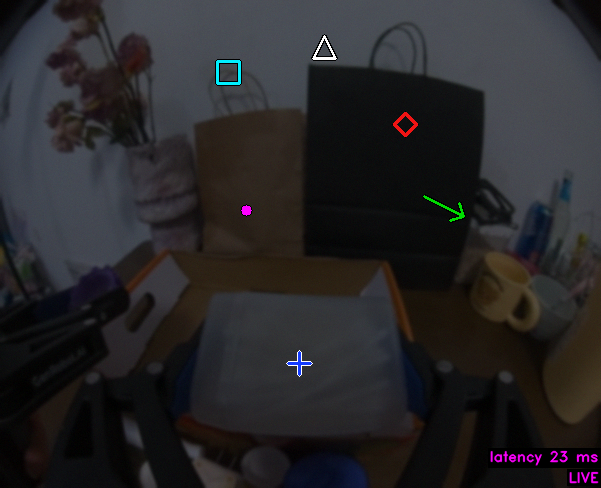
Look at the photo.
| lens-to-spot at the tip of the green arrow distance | 29.1 cm |
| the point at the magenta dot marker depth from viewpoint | 39.2 cm |
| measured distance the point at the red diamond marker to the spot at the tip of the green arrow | 15.7 cm |
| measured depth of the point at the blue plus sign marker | 8.2 cm |
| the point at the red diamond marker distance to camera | 26.0 cm |
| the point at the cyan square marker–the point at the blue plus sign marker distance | 46.5 cm |
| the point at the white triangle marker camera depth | 30.3 cm |
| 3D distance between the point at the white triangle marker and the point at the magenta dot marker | 31.9 cm |
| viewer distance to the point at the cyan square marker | 34.2 cm |
